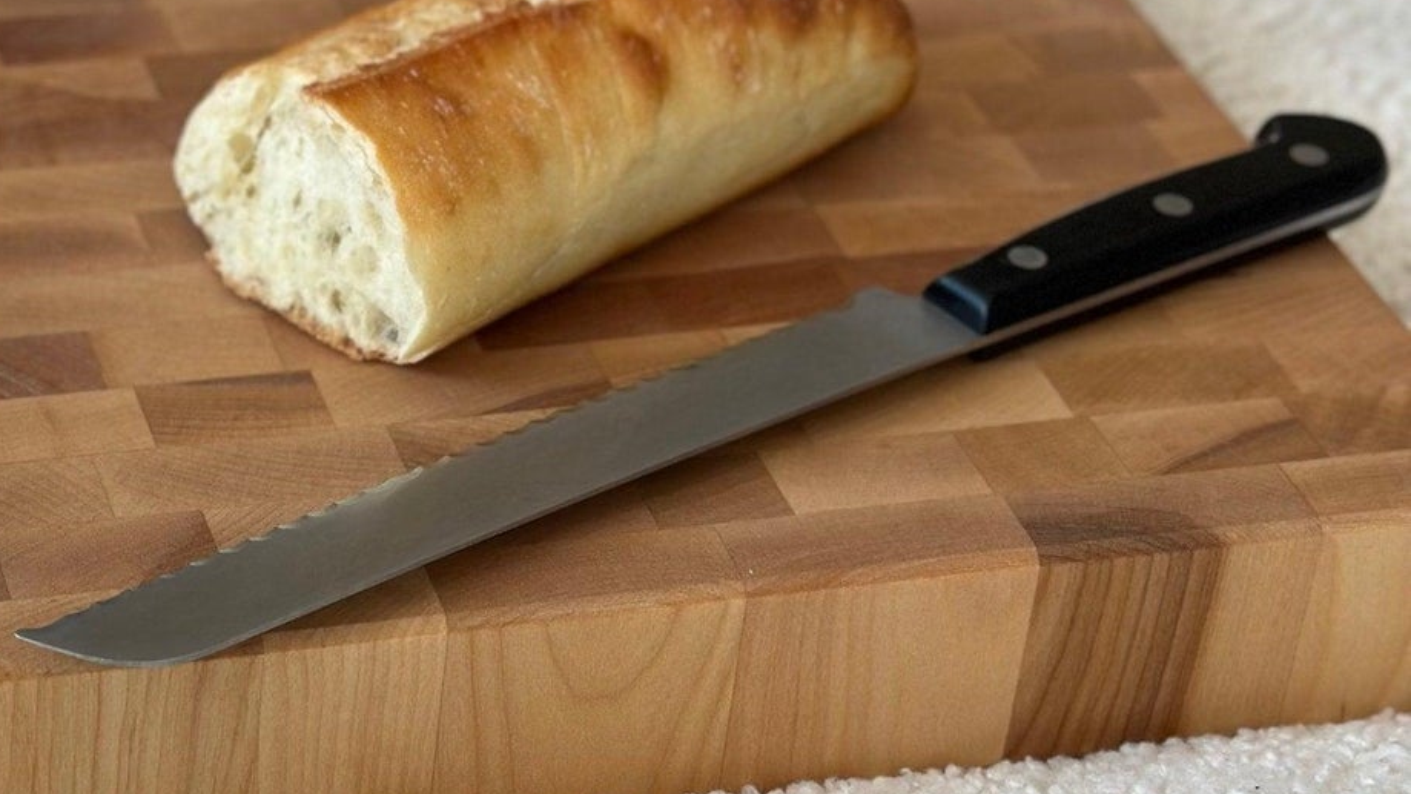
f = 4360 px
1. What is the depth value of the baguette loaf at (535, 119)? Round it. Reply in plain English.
The depth of the baguette loaf at (535, 119) is 37 inches.
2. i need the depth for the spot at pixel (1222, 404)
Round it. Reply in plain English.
In camera coordinates, the spot at pixel (1222, 404) has a depth of 36 inches.
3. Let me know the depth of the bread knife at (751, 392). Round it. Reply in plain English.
The camera's distance to the bread knife at (751, 392) comes out to 35 inches.
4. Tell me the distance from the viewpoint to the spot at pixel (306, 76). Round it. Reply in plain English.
Along the camera's viewing axis, the spot at pixel (306, 76) is 37 inches out.
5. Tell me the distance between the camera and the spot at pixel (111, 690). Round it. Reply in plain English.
The distance between the lens and the spot at pixel (111, 690) is 33 inches.
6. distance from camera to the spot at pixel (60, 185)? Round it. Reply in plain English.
The spot at pixel (60, 185) appears at a camera distance of 38 inches.
